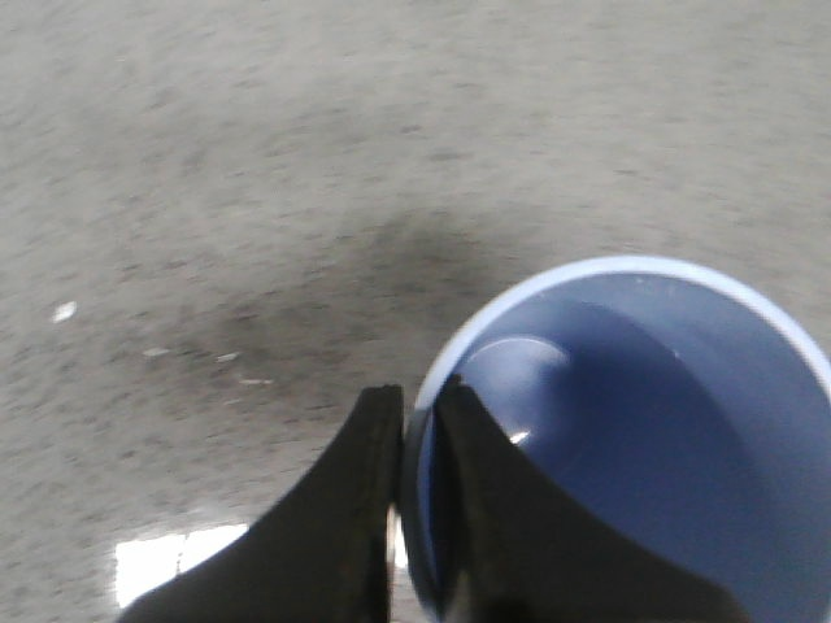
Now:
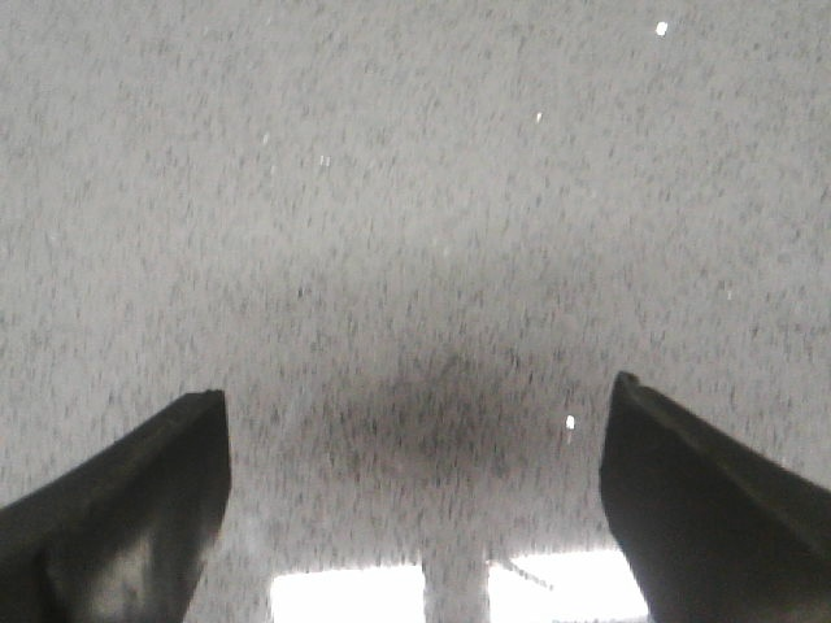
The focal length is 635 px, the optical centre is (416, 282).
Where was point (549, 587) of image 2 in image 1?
out of view
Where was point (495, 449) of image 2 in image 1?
out of view
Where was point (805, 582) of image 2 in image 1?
on the gripper
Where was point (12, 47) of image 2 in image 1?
out of view
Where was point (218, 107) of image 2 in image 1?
out of view
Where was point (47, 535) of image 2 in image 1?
on the gripper
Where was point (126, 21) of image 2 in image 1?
out of view
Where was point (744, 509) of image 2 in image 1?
on the gripper
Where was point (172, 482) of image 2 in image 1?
on the gripper
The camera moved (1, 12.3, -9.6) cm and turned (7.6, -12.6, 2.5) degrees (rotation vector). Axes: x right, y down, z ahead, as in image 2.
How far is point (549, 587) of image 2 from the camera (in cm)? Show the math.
Same point in image 1: out of view, so can't triangulate
Depth ≈ 27.2 cm
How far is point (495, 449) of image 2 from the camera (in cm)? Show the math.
Same point in image 1: out of view, so can't triangulate
Depth ≈ 28.8 cm
